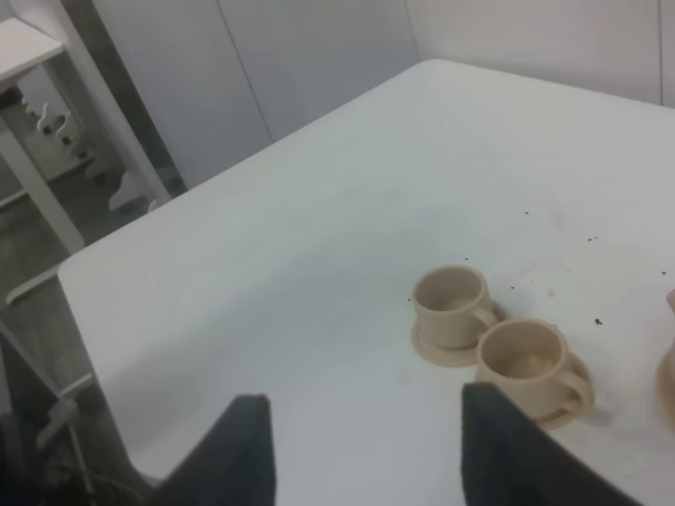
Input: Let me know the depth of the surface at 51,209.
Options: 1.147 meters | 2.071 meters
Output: 2.071 meters
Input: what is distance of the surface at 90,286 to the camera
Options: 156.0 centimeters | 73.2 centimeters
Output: 73.2 centimeters
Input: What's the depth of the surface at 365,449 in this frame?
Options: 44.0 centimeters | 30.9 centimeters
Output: 44.0 centimeters
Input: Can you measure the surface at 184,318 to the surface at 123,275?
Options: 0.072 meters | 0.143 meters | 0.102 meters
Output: 0.143 meters
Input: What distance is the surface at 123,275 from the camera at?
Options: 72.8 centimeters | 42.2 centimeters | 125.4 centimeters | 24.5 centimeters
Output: 72.8 centimeters
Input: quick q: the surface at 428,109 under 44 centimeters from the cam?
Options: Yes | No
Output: No
